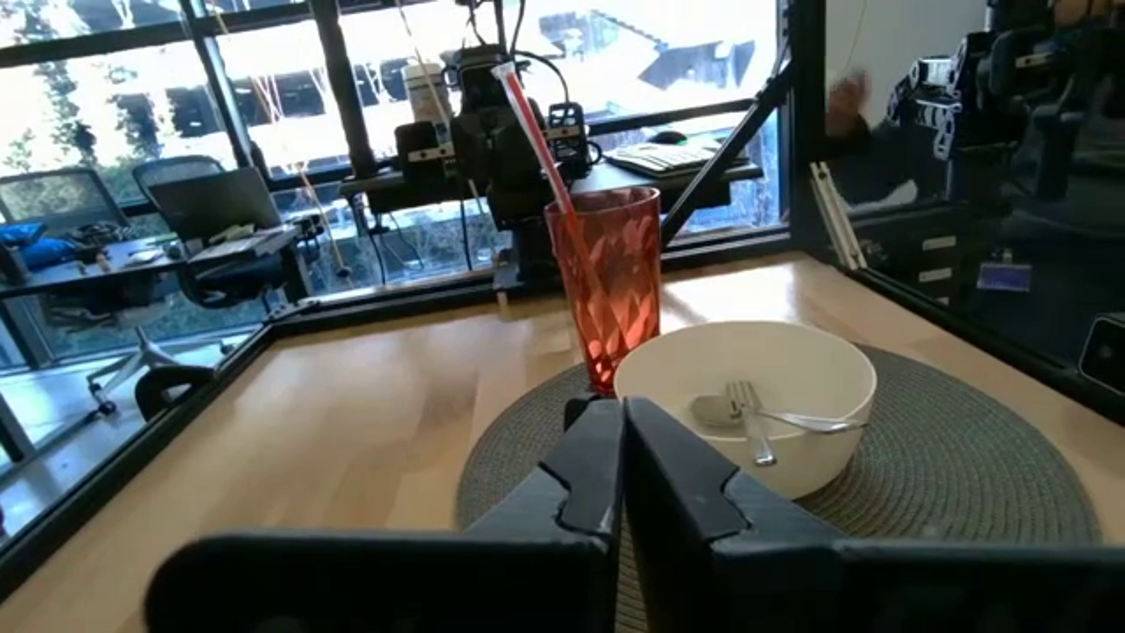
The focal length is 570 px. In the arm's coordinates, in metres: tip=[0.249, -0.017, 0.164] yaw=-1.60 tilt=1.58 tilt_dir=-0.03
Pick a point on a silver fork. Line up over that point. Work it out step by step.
Silver fork: pixel (740, 389)
Where the gripper would land: below the picture
Error right in the picture ≈ 0.094 m
Error up in the picture ≈ 0.278 m
Picture right, in the arm's axes = (cos(yaw), sin(yaw)) = (cos(-1.60), sin(-1.60)) = (-0.029, -1.000)
Picture up, in the arm's axes = (-sin(yaw), cos(yaw)) = (1.000, -0.029)
Move = error right × picture right + error up × picture up = 0.094 × (-0.029, -1.000) + 0.278 × (1.000, -0.029) = (0.275, -0.102) m
New position = tip + move = (0.249, -0.017) + (0.275, -0.102) = (0.524, -0.119) m
Length of the move = √(0.275² + (-0.102)²) = 0.293 m
Lined up to begin with (within 0.02 m)? 0.293 ≥ 0.02, so no
